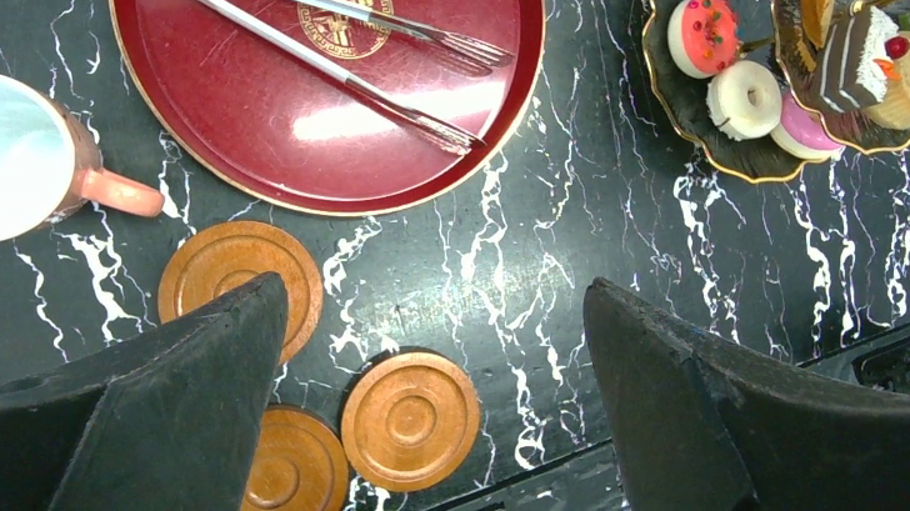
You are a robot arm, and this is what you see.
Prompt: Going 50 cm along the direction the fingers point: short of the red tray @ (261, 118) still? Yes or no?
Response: no

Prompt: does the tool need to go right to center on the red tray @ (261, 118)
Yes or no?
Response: no

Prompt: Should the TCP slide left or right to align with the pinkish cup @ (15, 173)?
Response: left

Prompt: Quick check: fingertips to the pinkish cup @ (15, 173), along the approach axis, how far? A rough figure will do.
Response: 15 cm

